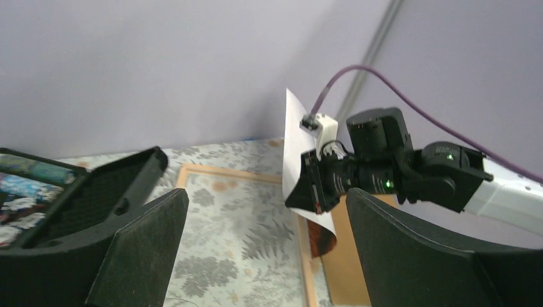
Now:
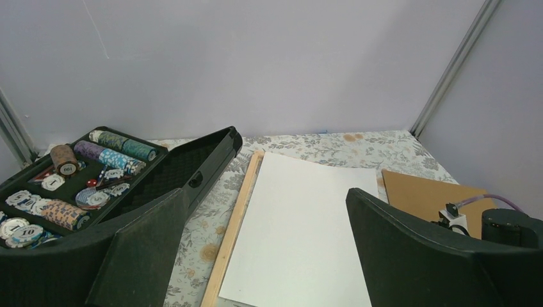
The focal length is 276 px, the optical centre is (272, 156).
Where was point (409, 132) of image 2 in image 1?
hidden
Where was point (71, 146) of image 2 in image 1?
out of view
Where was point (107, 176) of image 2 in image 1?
[13, 207]
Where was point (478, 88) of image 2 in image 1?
[377, 98]
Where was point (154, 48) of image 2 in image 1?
[63, 64]
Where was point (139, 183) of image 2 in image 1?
[56, 210]
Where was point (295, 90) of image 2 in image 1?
[220, 102]
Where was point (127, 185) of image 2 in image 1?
[41, 215]
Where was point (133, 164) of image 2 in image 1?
[46, 190]
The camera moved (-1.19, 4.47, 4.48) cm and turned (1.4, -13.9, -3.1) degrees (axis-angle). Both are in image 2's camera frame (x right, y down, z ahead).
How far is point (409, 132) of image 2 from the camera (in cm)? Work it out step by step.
Match in image 1: hidden, so can't triangulate
Depth ≈ 101.6 cm
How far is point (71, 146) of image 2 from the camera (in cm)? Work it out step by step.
Match in image 1: out of view, so can't triangulate
Depth ≈ 62.0 cm
